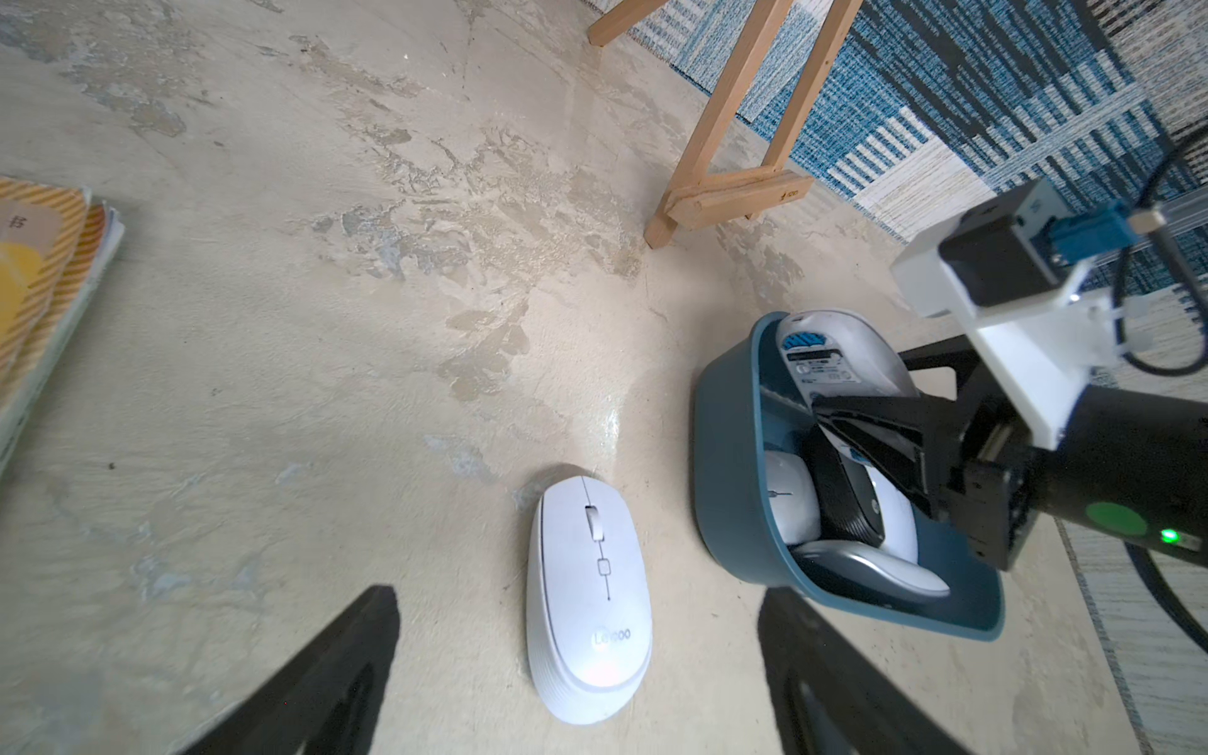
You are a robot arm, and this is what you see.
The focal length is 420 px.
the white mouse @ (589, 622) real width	57 mm
